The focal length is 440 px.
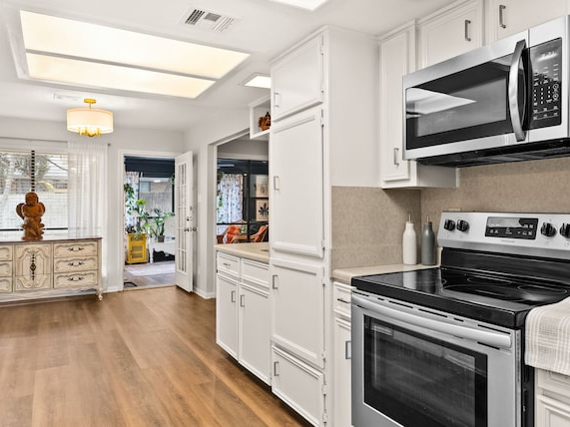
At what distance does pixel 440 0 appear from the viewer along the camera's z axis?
203 cm

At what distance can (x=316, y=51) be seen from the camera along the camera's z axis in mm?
2377

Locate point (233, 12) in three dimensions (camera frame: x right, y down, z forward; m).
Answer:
(-0.26, -1.01, 2.22)

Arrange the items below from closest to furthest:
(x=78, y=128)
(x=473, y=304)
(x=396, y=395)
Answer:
(x=473, y=304) < (x=396, y=395) < (x=78, y=128)

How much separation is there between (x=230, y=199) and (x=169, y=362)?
550 centimetres

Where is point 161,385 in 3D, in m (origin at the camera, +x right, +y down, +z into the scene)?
(-0.83, 1.15, 2.96)

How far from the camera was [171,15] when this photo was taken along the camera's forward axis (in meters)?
2.28

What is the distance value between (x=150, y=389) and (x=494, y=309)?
2327mm

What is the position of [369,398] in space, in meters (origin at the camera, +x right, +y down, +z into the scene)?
(0.37, 0.81, 1.93)

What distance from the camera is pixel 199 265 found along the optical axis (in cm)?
610

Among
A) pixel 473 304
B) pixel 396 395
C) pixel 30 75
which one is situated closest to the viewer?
pixel 473 304

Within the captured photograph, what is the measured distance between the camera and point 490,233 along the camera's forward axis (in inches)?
80.3

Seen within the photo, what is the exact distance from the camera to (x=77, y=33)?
2.95 m

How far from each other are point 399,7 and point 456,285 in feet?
4.39

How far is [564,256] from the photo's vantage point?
68.0 inches

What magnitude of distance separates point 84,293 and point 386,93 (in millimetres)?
5201

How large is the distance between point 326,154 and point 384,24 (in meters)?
0.74

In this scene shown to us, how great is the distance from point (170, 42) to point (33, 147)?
12.3 feet

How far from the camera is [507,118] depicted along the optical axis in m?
1.66

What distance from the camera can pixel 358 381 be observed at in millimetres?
1994

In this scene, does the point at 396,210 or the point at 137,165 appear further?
the point at 137,165

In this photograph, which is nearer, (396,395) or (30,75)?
(396,395)

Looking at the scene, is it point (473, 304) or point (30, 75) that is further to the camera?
point (30, 75)
